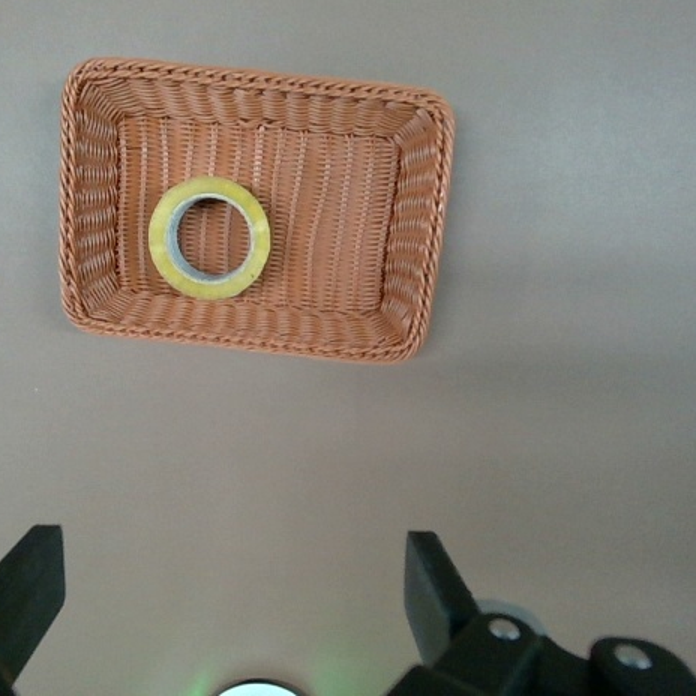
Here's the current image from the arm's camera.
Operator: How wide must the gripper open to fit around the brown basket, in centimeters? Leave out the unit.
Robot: 24.4
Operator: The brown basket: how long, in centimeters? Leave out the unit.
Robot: 34.5
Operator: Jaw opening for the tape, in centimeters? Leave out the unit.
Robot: 11.1
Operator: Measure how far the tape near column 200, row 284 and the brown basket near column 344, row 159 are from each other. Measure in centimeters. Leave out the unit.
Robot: 18.5
